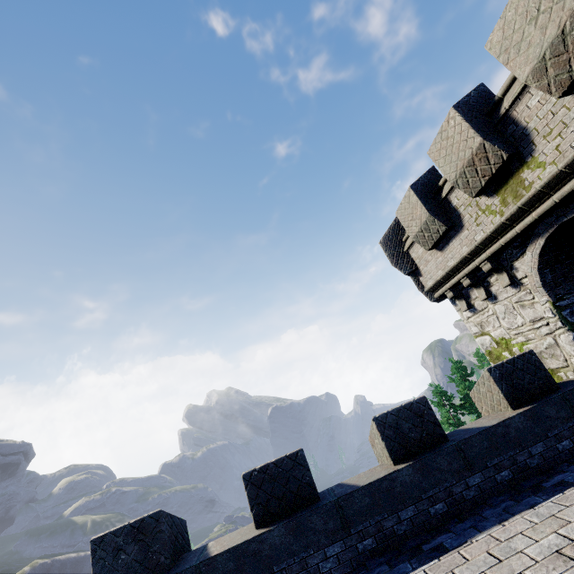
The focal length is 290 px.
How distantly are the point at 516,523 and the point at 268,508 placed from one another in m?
4.35

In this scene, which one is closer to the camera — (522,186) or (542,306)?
(522,186)

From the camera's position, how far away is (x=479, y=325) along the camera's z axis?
9484 mm

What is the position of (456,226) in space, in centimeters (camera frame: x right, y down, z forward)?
(498, -177, 841)

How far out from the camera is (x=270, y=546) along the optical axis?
5.18 meters

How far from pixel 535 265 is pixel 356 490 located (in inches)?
262

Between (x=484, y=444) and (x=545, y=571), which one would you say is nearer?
(x=545, y=571)

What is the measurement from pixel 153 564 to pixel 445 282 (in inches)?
413

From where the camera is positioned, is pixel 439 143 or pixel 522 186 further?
pixel 439 143

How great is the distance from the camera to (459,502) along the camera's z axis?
546cm

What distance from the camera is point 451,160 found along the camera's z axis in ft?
23.6

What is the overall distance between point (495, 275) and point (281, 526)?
829cm

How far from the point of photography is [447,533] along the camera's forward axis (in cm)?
500

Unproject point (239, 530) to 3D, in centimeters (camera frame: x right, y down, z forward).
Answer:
(-99, 502, 592)

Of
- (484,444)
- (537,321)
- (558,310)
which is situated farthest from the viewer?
(537,321)

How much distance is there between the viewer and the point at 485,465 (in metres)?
5.71

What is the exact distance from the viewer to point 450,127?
6930 mm

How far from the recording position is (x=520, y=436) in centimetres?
591

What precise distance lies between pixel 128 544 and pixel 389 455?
5.34 metres

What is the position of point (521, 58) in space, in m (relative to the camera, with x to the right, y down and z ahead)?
(4.18, -4.07, 5.11)

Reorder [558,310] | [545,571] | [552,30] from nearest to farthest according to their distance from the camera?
[545,571]
[552,30]
[558,310]

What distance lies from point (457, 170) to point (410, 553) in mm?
8046

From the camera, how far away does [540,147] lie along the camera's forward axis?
5.73 metres
